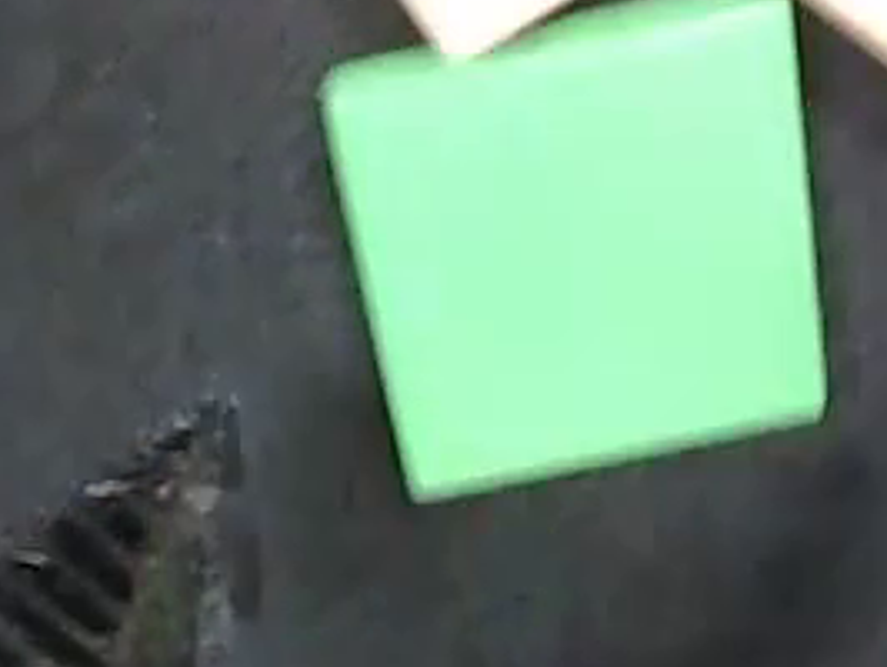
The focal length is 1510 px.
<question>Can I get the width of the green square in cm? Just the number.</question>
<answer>3.8</answer>
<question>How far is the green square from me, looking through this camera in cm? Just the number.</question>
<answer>12.4</answer>
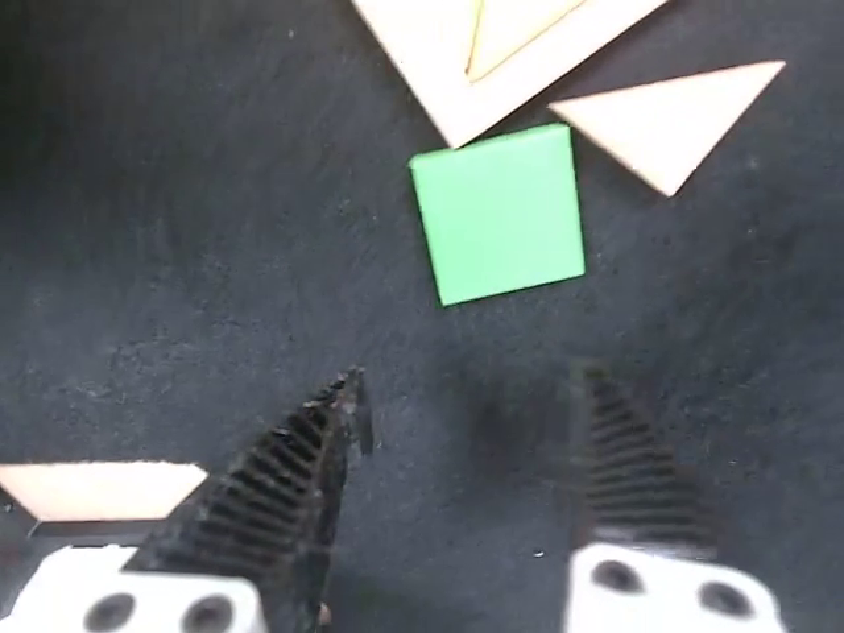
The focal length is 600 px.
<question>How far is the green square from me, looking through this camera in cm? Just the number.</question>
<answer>14.3</answer>
